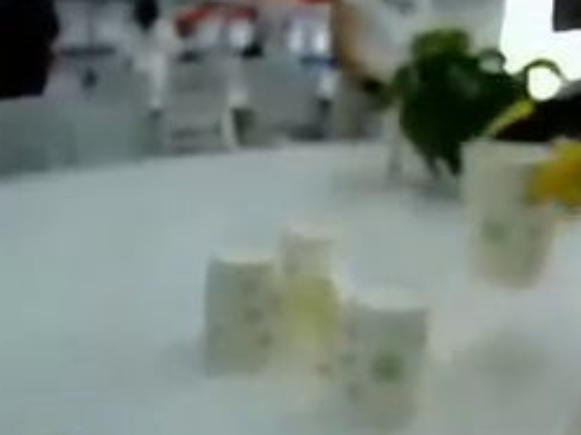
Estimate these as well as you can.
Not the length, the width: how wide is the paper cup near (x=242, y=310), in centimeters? approx. 5.3 centimeters
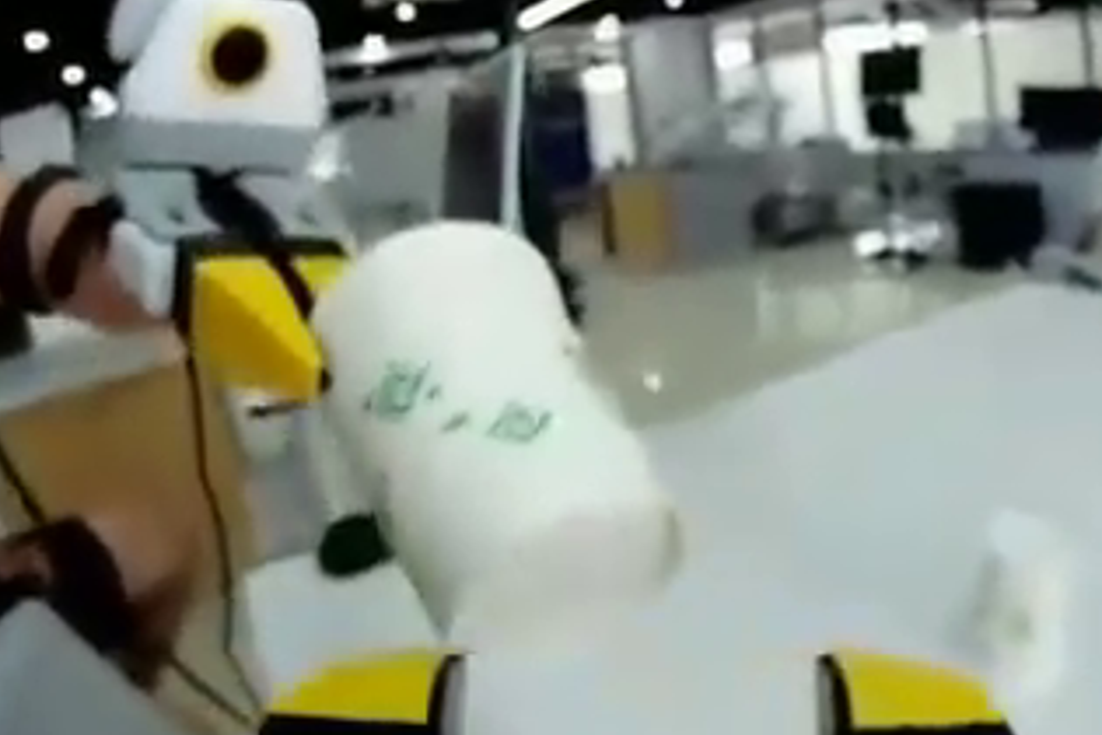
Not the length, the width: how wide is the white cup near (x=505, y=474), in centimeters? approx. 5.4 centimeters
